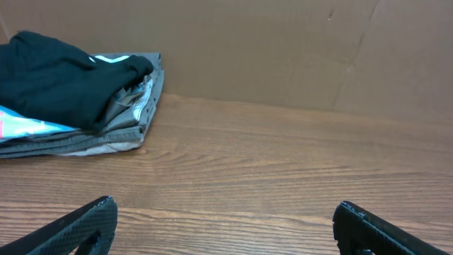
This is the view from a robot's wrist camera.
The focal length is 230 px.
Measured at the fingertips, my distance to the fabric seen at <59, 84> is 0.36 meters.
